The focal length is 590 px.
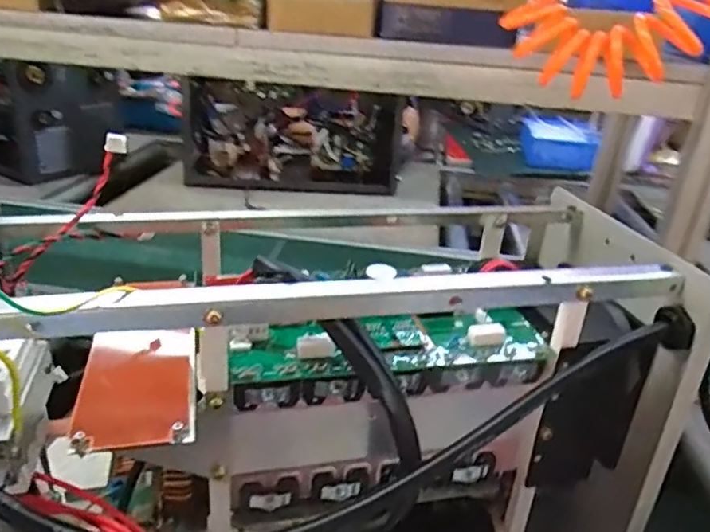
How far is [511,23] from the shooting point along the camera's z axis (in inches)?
23.25

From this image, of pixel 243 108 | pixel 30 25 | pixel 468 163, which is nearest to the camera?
pixel 30 25

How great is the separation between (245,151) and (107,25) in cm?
77.7

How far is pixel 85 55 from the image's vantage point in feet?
2.645

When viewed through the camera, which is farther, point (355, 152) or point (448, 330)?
point (355, 152)

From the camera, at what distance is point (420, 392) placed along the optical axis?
364 mm

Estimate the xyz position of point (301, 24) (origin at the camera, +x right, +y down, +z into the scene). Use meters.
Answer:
(-0.069, -0.311, 0.754)

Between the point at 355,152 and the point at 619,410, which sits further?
the point at 355,152

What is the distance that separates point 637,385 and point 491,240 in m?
0.147

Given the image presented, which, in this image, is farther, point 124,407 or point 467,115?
point 467,115

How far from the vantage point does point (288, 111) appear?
1495 mm

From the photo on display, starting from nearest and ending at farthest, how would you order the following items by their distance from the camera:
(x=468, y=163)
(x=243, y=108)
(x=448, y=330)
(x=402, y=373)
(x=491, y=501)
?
(x=402, y=373)
(x=448, y=330)
(x=491, y=501)
(x=243, y=108)
(x=468, y=163)

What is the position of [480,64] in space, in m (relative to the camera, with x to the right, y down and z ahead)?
(0.151, -0.243, 0.709)

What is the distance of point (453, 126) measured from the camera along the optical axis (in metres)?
2.288

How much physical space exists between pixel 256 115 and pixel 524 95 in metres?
0.927

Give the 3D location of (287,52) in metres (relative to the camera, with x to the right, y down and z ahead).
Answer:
(-0.084, -0.266, 0.729)

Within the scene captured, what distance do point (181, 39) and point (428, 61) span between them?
0.327 m

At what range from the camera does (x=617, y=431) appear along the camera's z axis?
42.6cm

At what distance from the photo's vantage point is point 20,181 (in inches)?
57.78

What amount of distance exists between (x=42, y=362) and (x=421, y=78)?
0.559 meters

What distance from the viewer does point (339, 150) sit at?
149.1 cm

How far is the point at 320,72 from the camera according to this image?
74.4 cm

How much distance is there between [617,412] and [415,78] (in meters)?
0.480
